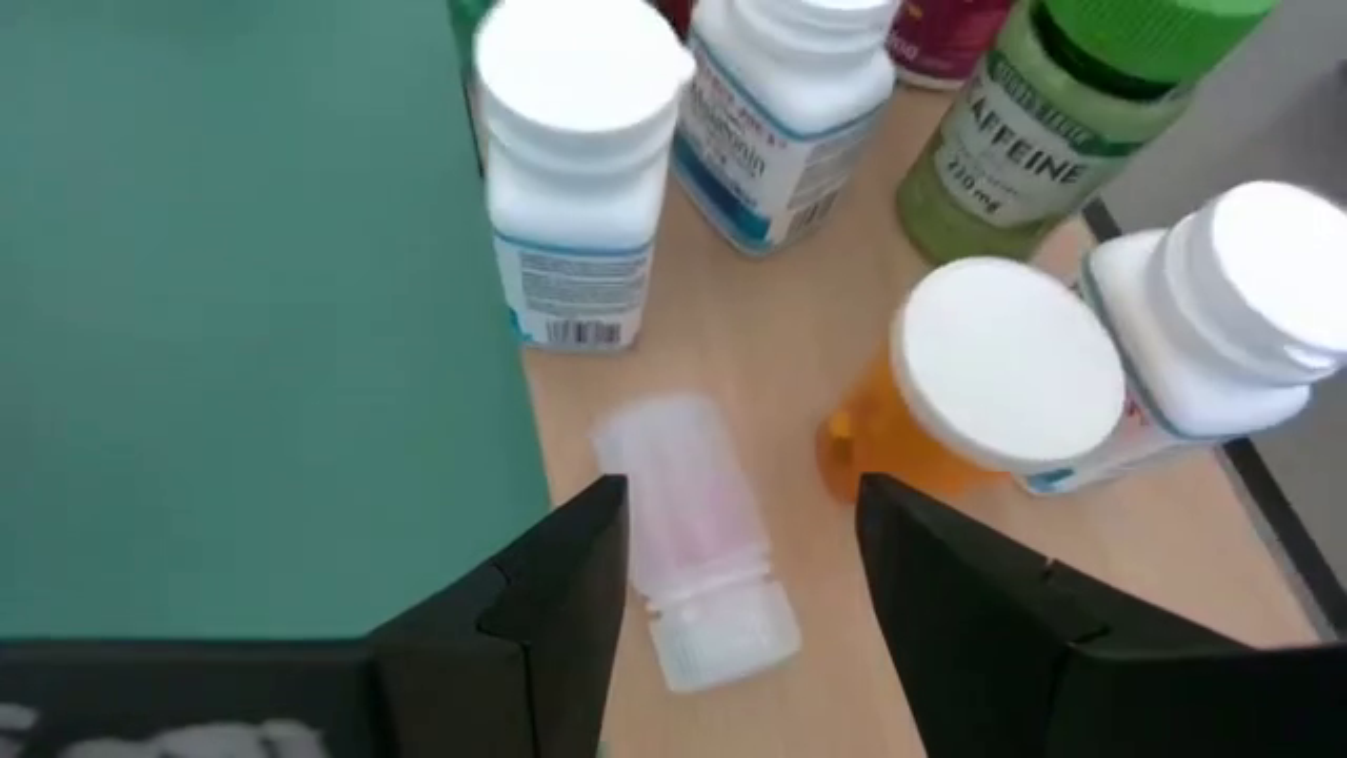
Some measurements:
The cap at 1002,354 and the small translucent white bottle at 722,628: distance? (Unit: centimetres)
8.9 centimetres

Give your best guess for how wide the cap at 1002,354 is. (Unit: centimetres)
4.4 centimetres

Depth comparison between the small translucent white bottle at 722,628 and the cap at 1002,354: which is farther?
the small translucent white bottle

